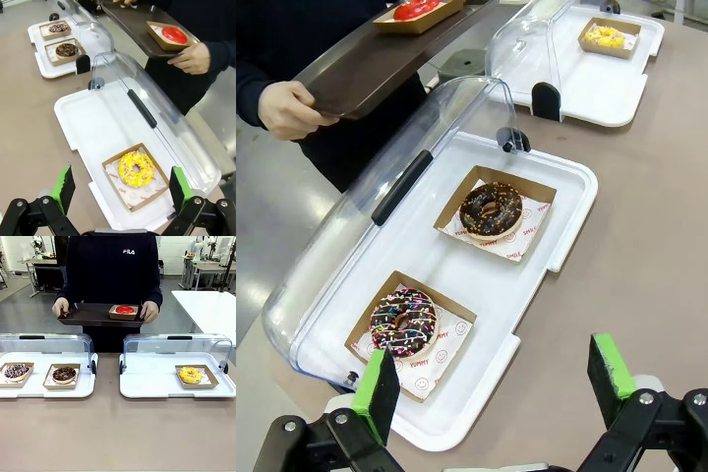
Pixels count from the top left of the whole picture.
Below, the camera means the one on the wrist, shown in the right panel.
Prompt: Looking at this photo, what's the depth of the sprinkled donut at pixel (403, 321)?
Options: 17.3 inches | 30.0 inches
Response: 17.3 inches

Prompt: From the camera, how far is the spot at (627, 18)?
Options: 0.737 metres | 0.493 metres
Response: 0.737 metres

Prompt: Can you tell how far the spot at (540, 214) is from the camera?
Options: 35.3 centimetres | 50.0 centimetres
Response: 50.0 centimetres

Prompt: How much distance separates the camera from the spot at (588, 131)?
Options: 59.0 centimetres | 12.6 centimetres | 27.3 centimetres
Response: 59.0 centimetres

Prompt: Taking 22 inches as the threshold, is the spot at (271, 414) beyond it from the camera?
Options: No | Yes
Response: Yes

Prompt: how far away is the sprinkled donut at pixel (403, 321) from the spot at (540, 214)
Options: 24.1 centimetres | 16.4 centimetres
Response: 24.1 centimetres

